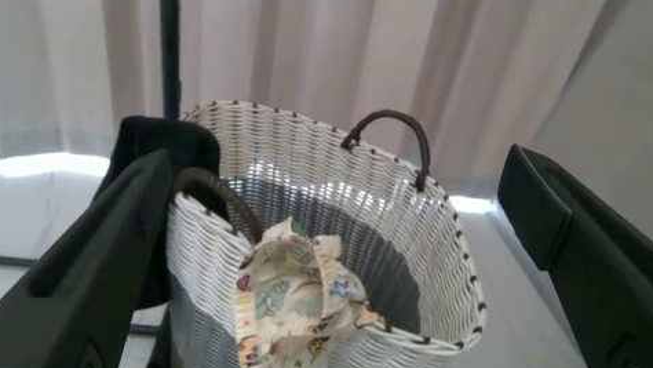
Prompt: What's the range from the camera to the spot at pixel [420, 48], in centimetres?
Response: 112.3

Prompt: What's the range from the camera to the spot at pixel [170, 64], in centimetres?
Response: 60.4

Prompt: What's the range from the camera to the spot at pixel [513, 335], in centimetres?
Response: 101.6

